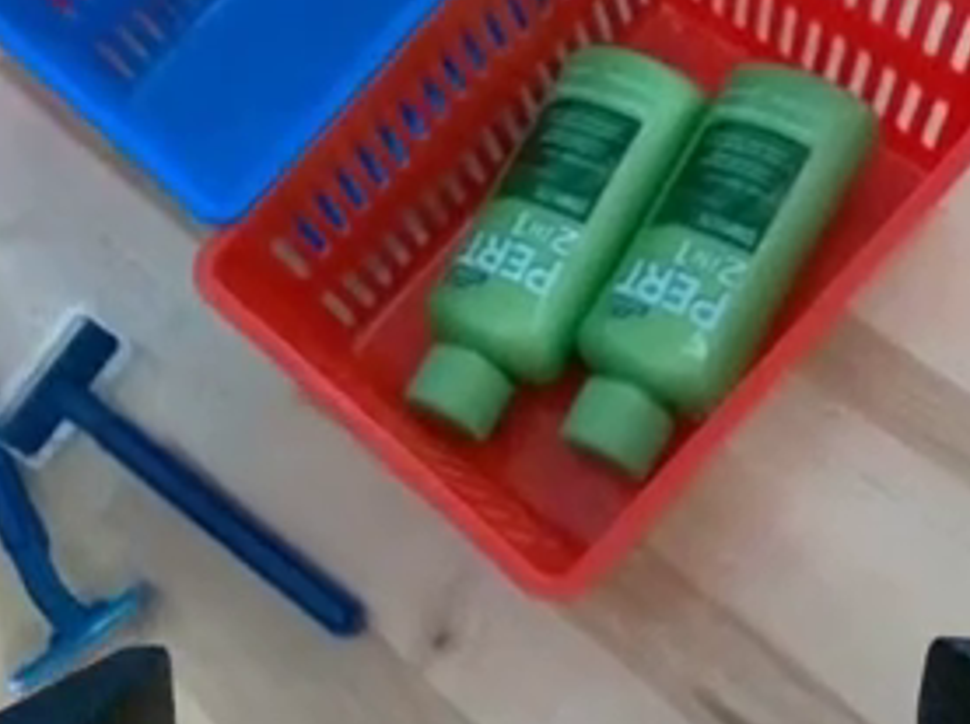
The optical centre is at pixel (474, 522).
**Question:** Using the camera axes x right, y down, z forward, what are the x, y, z coordinates of the bright green bottle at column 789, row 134 in inches?
**Answer:** (2.7, -3.3, 9.8)

